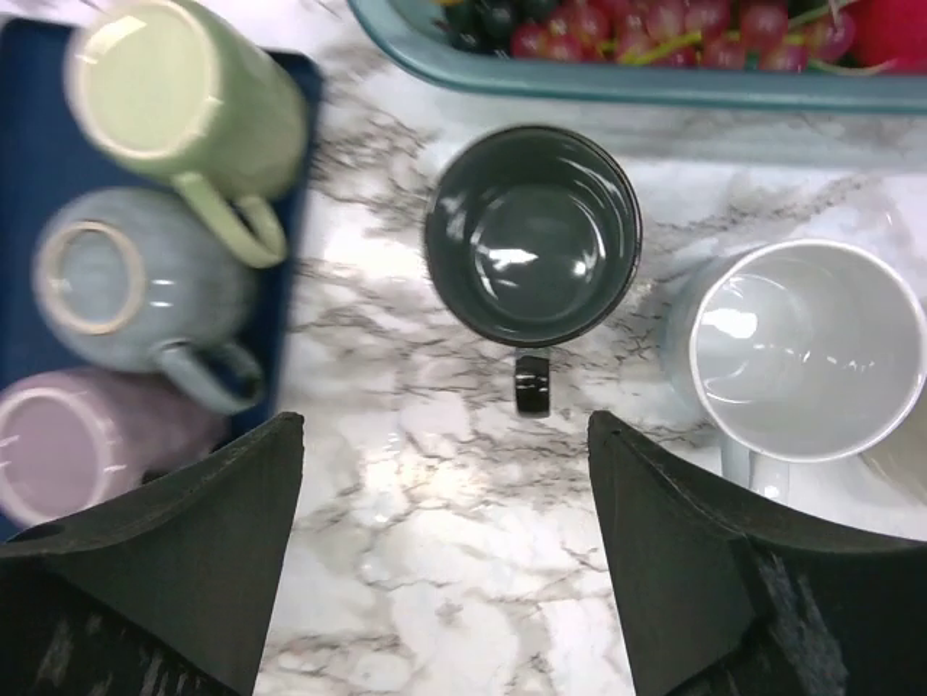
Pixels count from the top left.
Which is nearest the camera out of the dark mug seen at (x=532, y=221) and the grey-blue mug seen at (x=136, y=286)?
The grey-blue mug.
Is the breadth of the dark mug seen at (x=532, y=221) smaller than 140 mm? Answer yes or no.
Yes.
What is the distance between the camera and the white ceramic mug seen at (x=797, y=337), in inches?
Approx. 11.8 in.
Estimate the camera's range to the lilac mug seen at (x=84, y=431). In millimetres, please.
Approx. 273 mm.
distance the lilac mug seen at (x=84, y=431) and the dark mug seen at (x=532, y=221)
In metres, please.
Approx. 0.248 m.
